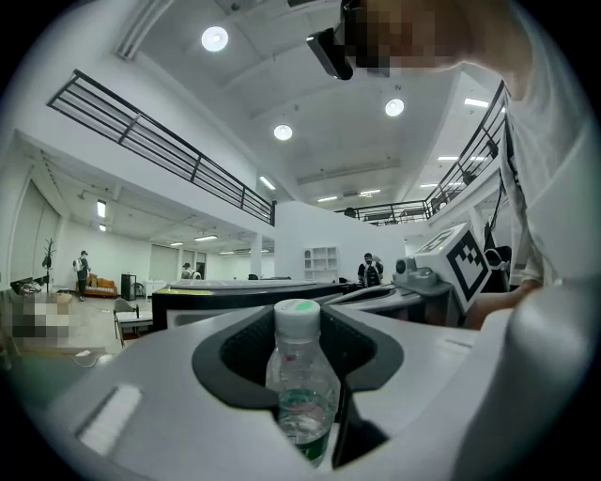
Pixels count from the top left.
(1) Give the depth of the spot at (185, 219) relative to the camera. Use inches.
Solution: 122 in.
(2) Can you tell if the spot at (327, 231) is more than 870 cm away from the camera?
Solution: Nope.
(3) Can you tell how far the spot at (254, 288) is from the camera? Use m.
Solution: 0.27 m.
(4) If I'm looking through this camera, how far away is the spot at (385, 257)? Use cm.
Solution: 356 cm.
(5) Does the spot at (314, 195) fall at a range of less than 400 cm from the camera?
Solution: Nope.
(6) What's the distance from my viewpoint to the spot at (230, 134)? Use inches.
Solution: 131 in.
